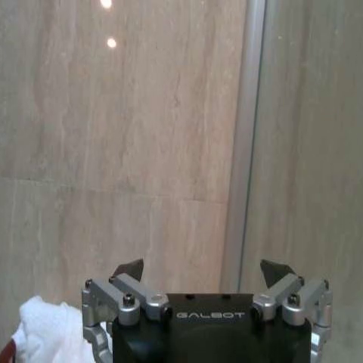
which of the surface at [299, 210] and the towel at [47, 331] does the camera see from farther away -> The surface at [299, 210]
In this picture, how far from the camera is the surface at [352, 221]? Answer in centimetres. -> 66.2cm
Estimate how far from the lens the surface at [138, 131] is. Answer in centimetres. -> 52.7cm
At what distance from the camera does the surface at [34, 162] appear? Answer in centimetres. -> 48.6cm
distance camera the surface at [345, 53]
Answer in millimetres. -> 633mm
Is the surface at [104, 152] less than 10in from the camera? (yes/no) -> No
